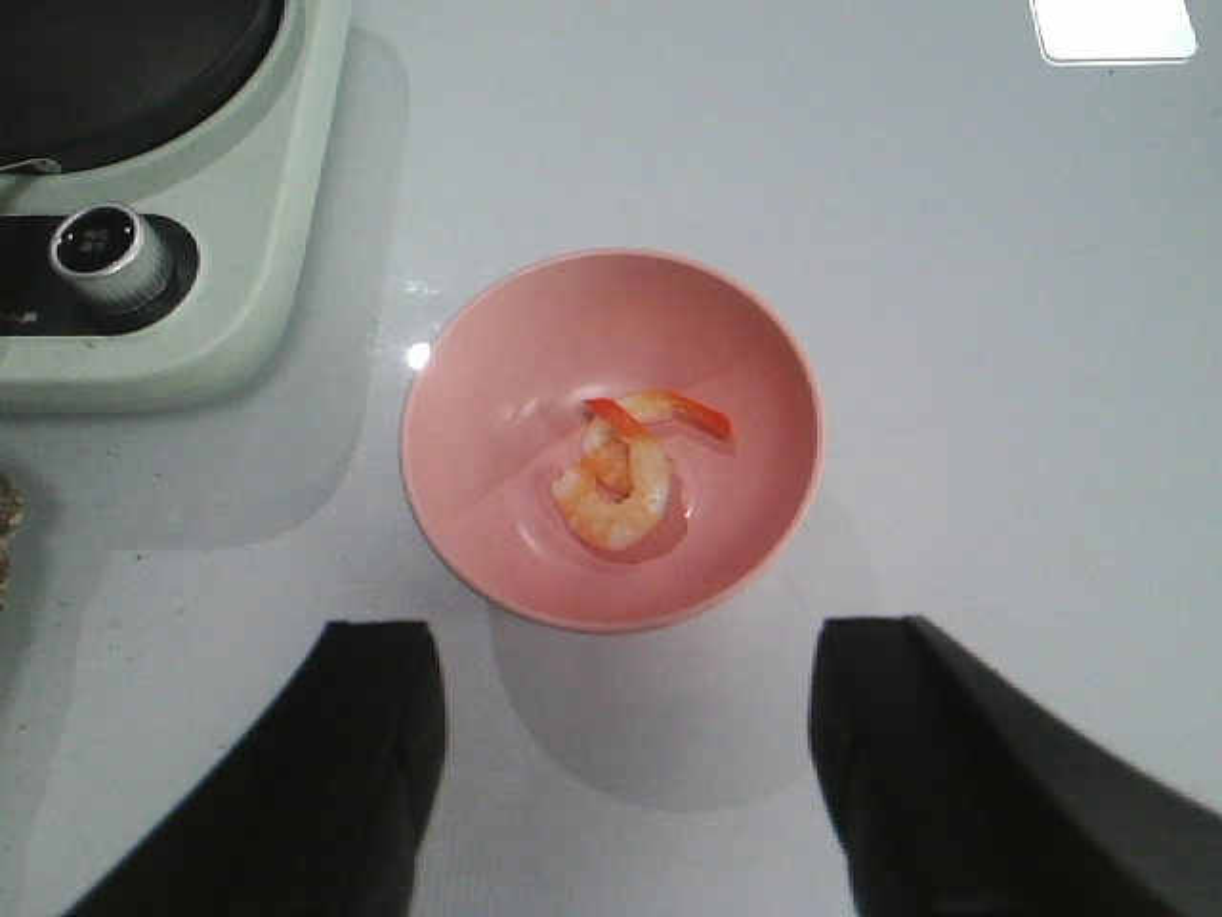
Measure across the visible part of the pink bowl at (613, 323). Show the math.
Physical size ≈ 13.3 cm
Opposite edges: (468, 582), (754, 296)
Size in pixels = sqrt((754 - 468)^2 + (582 - 296)^2) = 404 px
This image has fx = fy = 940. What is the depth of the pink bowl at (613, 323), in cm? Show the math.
Distance = focal length * physical size / size in pixels = 940 * 13.3 / 404 = 30.9 cm
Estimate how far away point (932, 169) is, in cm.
41.2
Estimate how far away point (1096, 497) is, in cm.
34.4
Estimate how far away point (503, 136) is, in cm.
43.3
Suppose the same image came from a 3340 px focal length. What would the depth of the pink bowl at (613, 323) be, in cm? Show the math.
Distance = focal length * physical size / size in pixels = 3340 * 13.3 / 404 = 110.0 cm
